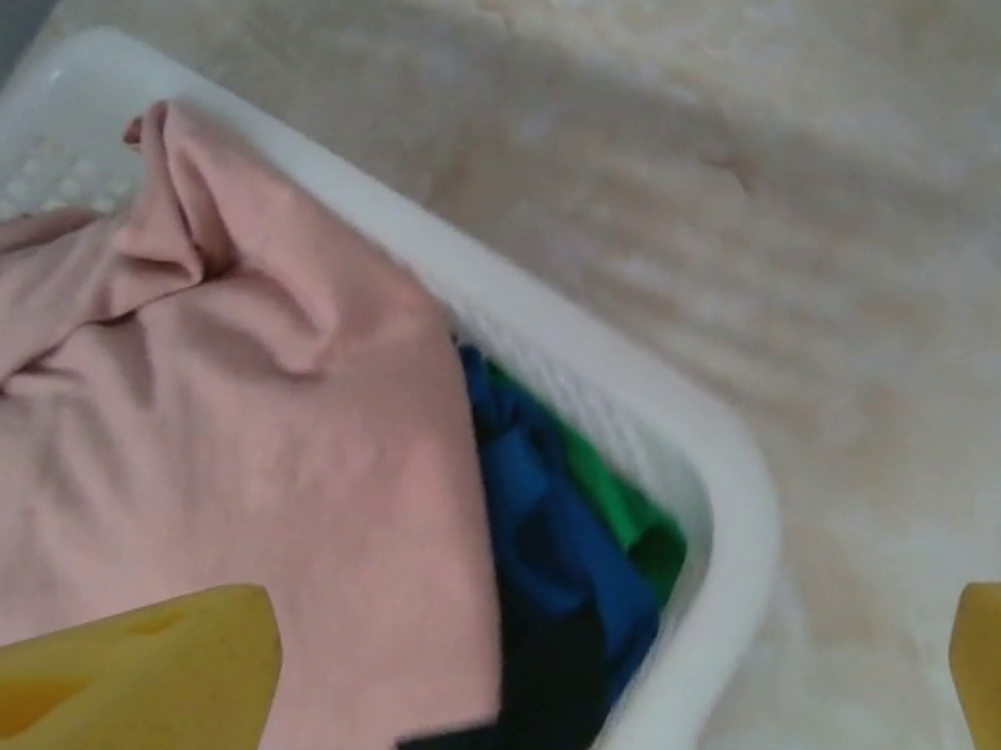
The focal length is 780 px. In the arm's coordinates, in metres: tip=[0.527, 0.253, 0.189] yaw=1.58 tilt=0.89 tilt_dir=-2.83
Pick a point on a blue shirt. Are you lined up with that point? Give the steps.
Blue shirt: pixel (548, 540)
Going straight down, the gripper lands at: (732, 630)
Gap right in the picture ≈ -0.063 m
Gap up in the picture ≈ 0.026 m
Picture right, in the arm's axes = (cos(yaw), sin(yaw)) = (cos(1.58), sin(1.58)) = (-0.009, 1.000)
Picture up, in the arm's axes = (-sin(yaw), cos(yaw)) = (-1.000, -0.009)
Move = gap right · picture right + gap up · picture up = -0.063 · (-0.009, 1.000) + 0.026 · (-1.000, -0.009) = (-0.025, -0.063) m
Target = tip + move = (0.527, 0.253) + (-0.025, -0.063) = (0.502, 0.190) m
Length of the move = √((-0.025)² + (-0.063)²) = 0.068 m
Lined up (within 0.02 m)? 0.068 ≥ 0.02, so no
